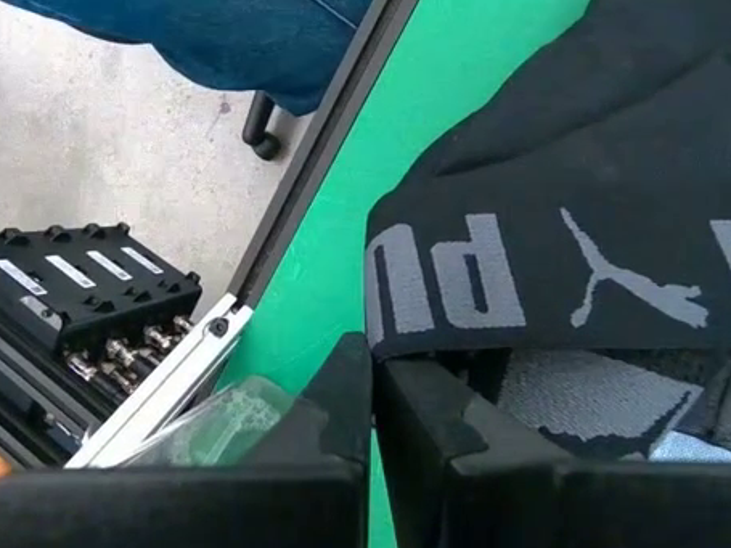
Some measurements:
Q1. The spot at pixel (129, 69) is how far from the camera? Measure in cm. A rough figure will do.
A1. 122 centimetres

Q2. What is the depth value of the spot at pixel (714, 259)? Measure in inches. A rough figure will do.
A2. 4 inches

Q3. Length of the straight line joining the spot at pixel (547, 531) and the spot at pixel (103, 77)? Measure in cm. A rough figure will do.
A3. 146 centimetres

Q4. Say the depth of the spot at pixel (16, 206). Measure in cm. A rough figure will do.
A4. 135 centimetres

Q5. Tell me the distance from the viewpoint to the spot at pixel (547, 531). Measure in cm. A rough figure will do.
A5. 4 centimetres

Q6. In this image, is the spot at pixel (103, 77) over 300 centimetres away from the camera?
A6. Nope

